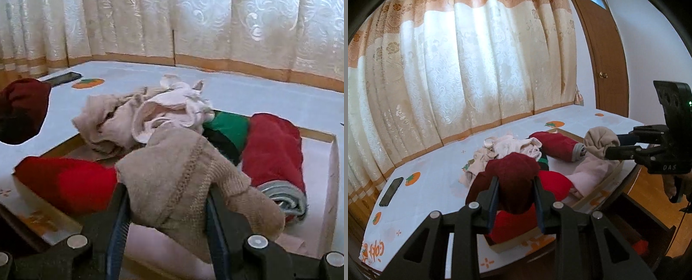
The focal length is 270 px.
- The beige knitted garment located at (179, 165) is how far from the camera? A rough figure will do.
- Around 4 inches
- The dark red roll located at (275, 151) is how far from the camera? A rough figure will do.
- Around 9 inches
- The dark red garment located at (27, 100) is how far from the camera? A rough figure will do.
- Around 7 inches
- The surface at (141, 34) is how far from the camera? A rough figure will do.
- Around 29 inches
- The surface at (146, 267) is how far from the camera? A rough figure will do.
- Around 7 inches
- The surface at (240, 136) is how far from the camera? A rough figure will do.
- Around 12 inches
